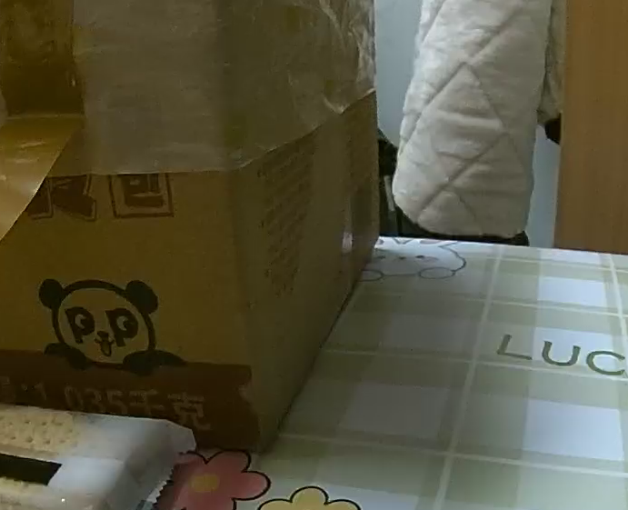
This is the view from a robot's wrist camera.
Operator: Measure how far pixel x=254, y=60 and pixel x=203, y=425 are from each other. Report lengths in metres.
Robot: about 0.122 metres
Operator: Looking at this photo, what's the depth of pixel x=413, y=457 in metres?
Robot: about 0.220 metres
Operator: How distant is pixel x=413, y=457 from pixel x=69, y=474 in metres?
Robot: about 0.114 metres
